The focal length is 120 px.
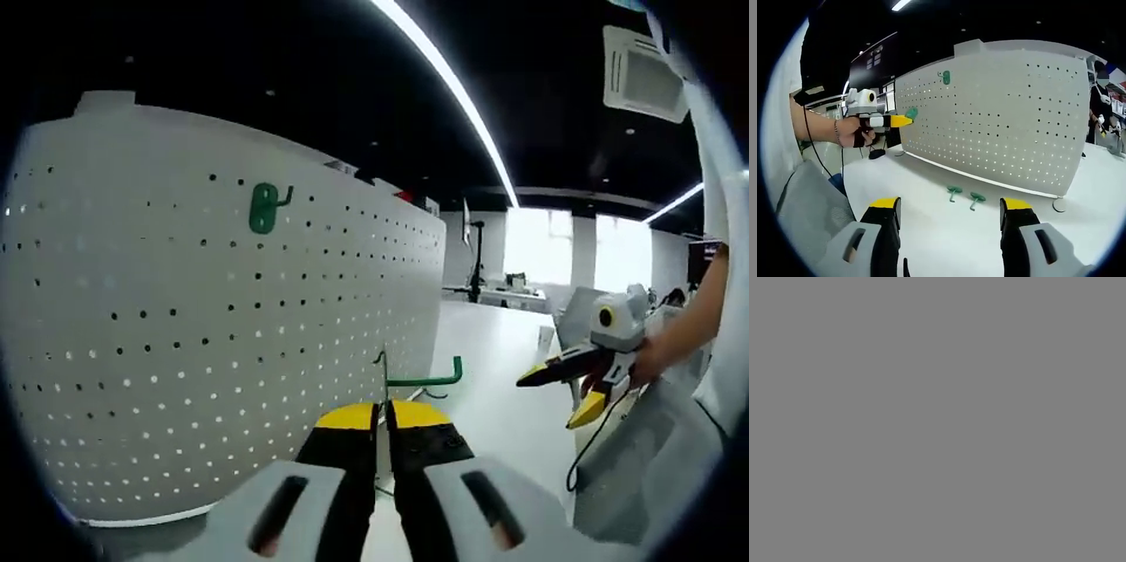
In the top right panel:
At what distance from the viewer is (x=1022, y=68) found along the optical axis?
205mm

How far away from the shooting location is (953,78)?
324 millimetres

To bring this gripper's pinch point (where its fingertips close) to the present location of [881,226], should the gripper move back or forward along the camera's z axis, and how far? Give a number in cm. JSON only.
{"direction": "back", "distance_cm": 7.2}

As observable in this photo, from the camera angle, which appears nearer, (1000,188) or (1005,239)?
(1005,239)

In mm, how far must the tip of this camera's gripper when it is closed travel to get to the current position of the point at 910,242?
174

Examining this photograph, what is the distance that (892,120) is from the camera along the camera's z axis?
0.808 feet

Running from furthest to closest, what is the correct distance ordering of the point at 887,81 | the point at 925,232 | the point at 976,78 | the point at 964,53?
the point at 964,53, the point at 887,81, the point at 976,78, the point at 925,232

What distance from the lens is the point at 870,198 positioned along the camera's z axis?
11.09 inches

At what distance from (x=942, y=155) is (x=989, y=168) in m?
0.175

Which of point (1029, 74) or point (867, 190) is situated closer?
point (1029, 74)

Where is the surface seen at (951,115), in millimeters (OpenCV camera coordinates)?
(9, -82, 368)

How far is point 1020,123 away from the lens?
0.826ft

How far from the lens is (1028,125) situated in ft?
0.793

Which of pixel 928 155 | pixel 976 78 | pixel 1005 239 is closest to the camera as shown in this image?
pixel 1005 239

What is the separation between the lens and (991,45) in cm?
207.1

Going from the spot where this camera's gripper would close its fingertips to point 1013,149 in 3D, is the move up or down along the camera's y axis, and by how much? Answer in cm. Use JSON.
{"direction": "up", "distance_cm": 3.7}

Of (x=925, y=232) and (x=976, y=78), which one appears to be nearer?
(x=925, y=232)

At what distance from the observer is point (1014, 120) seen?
0.259m

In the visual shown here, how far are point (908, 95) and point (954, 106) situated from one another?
232 mm

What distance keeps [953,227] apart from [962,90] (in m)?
0.343

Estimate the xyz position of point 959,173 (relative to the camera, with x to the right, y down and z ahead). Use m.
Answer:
(0.037, 0.110, 0.416)

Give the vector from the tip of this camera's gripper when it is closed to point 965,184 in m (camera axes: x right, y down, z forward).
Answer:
(0.042, 0.075, 0.230)

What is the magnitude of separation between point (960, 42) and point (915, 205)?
11.357 ft

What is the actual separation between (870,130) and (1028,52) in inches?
16.84

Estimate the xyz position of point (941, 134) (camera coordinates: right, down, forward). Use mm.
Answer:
(-23, -24, 416)

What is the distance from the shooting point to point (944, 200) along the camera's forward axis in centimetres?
29.6

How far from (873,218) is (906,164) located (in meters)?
0.449
